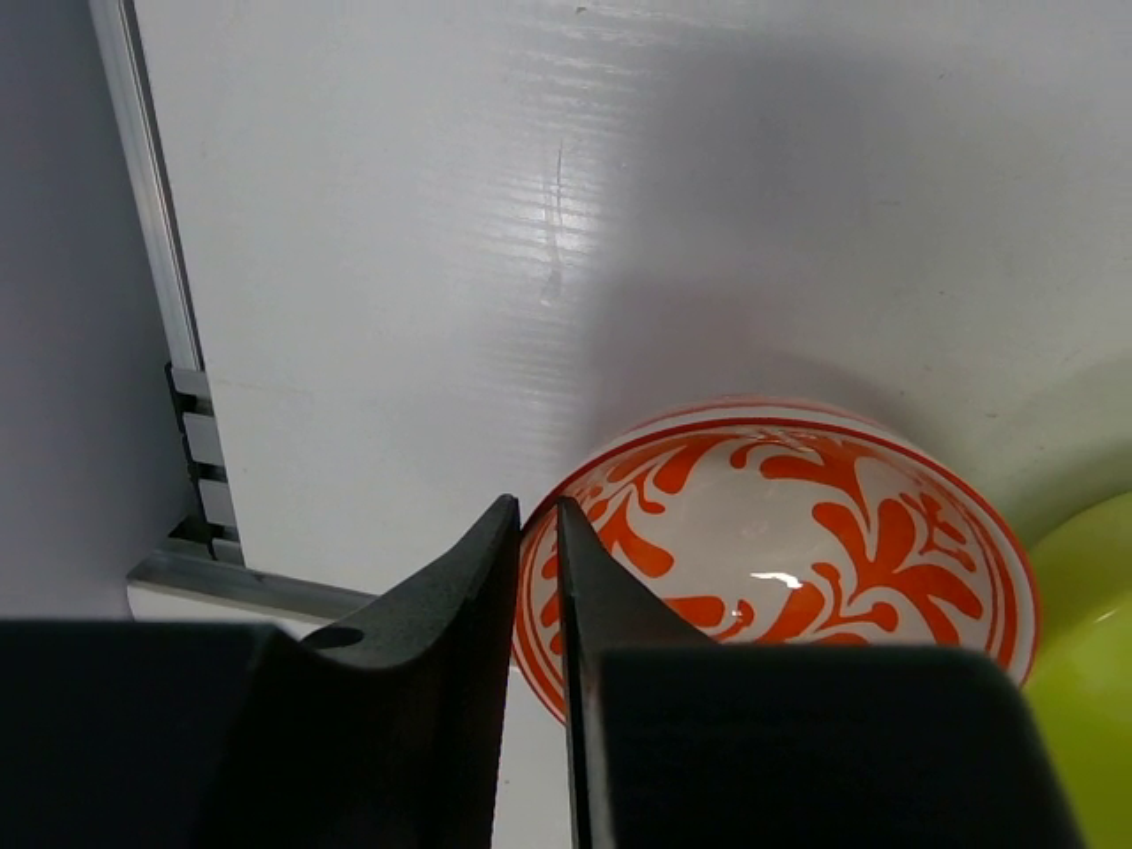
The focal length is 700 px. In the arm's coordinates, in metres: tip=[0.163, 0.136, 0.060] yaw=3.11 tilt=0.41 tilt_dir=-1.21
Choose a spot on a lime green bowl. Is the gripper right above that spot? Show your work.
Lime green bowl: pixel (1079, 688)
Spot straight below the gripper: (577, 398)
Gap right in the image ≈ 0.141 m
Gap up in the image ≈ -0.060 m
Image right, in the arm's axes = (cos(yaw), sin(yaw)) = (cos(3.11), sin(3.11)) = (-1.000, 0.032)
Image up, in the arm's axes = (-sin(yaw), cos(yaw)) = (-0.032, -1.000)
Move = gap right · image right + gap up · image up = 0.141 · (-1.000, 0.032) + (-0.060) · (-0.032, -1.000) = (-0.139, 0.065) m
New position = tip + move = (0.163, 0.136) + (-0.139, 0.065) = (0.024, 0.201) m
Length of the move = √((-0.139)² + 0.065²) = 0.153 m
Lined up (within 0.02 m)? 0.153 ≥ 0.02, so no
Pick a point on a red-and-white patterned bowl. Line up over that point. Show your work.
Red-and-white patterned bowl: pixel (780, 520)
Spot straight below the gripper: (577, 398)
Gap right in the image ≈ 0.059 m
Gap up in the image ≈ -0.023 m
Image right, in the arm's axes = (cos(yaw), sin(yaw)) = (cos(3.11), sin(3.11)) = (-1.000, 0.032)
Image up, in the arm's axes = (-sin(yaw), cos(yaw)) = (-0.032, -1.000)
Move = gap right · image right + gap up · image up = 0.059 · (-1.000, 0.032) + (-0.023) · (-0.032, -1.000) = (-0.058, 0.025) m
New position = tip + move = (0.163, 0.136) + (-0.058, 0.025) = (0.105, 0.161) m
Length of the move = √((-0.058)² + 0.025²) = 0.063 m
Lined up to begin with (within 0.02 m)? 0.063 ≥ 0.02, so no
